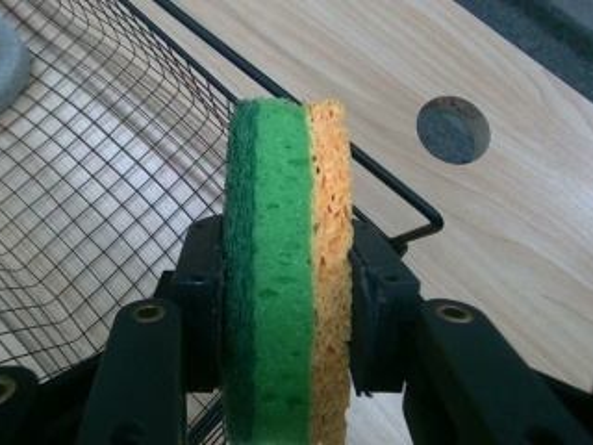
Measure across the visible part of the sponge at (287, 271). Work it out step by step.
True size: about 2.4 cm
Opposite edges: (226, 271), (348, 272)
Size in the image = sqrt((348 - 226)^2 + (272 - 271)^2) = 122 px
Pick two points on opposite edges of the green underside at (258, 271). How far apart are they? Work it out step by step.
True size: about 1.6 cm
Opposite edges: (228, 271), (310, 271)
Size in the image = 310 - 228 = 82 px
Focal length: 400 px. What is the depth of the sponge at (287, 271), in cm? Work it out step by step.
Depth = focal length * true size / size in the image = 400 * 2.4 / 122 = 7.9 cm
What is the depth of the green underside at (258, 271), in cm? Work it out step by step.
Depth = focal length * true size / size in the image = 400 * 1.6 / 82 = 7.8 cm
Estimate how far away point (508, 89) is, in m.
0.273
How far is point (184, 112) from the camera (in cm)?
26.0
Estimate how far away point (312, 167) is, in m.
0.082
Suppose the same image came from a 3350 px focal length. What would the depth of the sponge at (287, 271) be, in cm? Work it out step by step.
Depth = focal length * true size / size in the image = 3350 * 2.4 / 122 = 65.9 cm
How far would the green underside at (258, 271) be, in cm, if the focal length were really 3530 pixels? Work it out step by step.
Depth = focal length * true size / size in the image = 3530 * 1.6 / 82 = 68.9 cm
